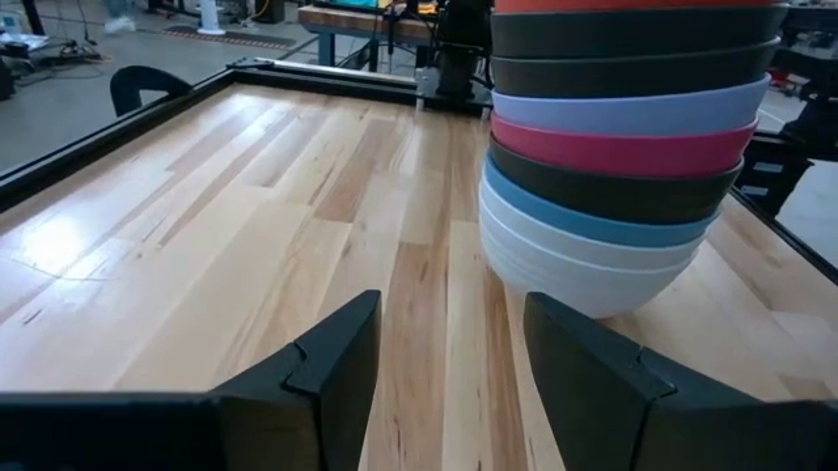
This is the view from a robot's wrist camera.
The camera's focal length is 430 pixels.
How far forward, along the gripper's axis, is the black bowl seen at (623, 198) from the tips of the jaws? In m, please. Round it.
Roughly 0.11 m.
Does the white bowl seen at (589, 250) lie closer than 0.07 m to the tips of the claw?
No
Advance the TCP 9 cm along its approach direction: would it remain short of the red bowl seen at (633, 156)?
Yes
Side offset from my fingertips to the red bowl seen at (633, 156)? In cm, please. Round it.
Around 9 cm right.
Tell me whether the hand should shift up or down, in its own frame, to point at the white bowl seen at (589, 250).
The gripper should go down.
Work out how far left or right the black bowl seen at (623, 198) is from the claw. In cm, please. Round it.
Probably 9 cm right.
